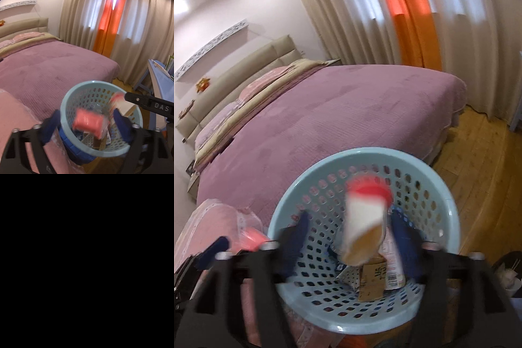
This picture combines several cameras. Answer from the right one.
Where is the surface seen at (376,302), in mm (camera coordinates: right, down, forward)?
(46, 216, 214)

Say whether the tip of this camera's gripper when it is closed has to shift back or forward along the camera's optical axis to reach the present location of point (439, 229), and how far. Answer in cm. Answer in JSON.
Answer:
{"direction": "forward", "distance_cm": 5.4}

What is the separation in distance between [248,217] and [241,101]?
149.9 centimetres

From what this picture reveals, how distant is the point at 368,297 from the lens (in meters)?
0.23

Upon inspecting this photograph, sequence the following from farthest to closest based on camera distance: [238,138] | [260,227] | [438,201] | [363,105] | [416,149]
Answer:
[238,138], [363,105], [416,149], [260,227], [438,201]

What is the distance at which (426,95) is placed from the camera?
62.3 centimetres

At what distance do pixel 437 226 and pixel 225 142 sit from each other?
1.66 metres

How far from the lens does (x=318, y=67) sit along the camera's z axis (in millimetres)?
1511

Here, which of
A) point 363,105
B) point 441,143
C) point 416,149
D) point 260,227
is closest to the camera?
point 260,227

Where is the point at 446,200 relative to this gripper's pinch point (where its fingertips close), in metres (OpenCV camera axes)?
(0.115, -0.005, 0.044)

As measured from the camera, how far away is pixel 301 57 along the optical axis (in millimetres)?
1829

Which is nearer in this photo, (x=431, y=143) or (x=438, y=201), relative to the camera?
(x=438, y=201)

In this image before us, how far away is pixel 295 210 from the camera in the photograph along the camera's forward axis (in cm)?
27.4

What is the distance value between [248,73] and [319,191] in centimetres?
213.2

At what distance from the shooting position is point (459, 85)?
71.4 centimetres

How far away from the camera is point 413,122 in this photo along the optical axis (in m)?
0.57

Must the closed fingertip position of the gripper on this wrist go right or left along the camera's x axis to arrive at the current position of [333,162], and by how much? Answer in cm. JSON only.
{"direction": "left", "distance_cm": 3.0}

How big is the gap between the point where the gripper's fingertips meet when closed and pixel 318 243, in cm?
24.0

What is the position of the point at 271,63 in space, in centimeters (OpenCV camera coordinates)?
(-101.1, -144.5, 162.7)

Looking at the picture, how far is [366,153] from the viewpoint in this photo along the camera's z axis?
264mm

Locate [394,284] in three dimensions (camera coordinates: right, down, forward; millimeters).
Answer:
(82, 200, 240)

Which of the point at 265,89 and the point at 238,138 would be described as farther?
the point at 265,89

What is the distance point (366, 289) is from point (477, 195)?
911 mm

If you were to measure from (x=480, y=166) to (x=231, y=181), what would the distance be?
1541mm

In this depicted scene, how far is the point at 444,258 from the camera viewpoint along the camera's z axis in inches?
2.72

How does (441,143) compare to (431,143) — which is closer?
(431,143)

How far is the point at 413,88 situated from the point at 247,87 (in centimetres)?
163.0
